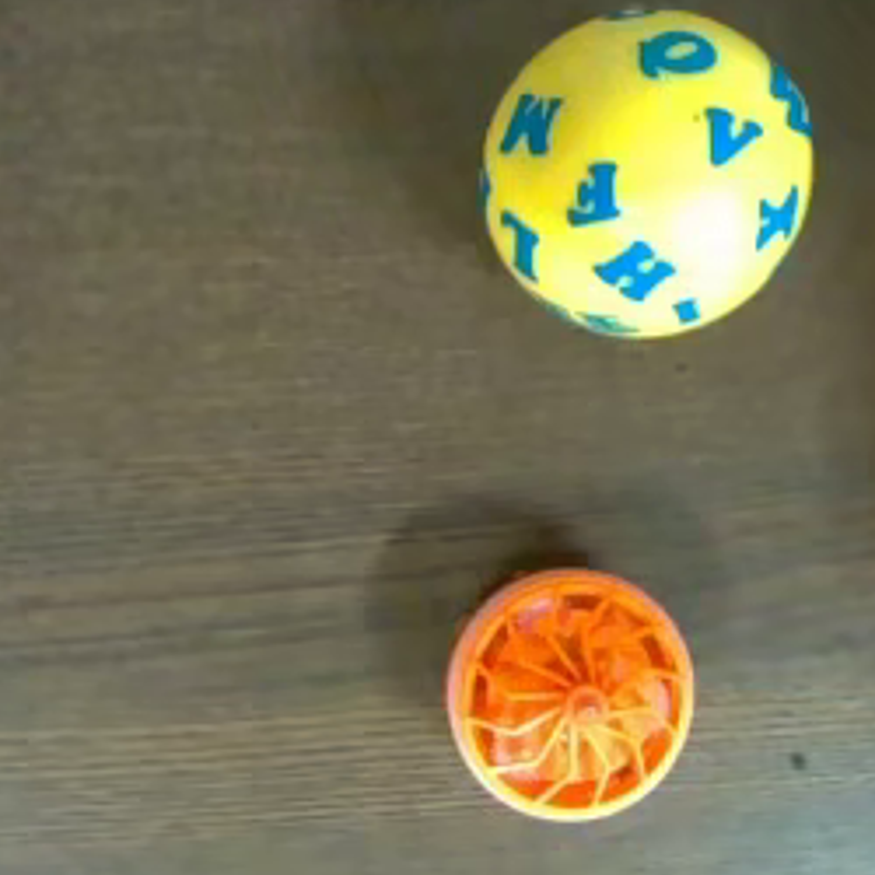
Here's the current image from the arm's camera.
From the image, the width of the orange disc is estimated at 5.2 centimeters.
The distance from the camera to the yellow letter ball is 20.5 centimeters.
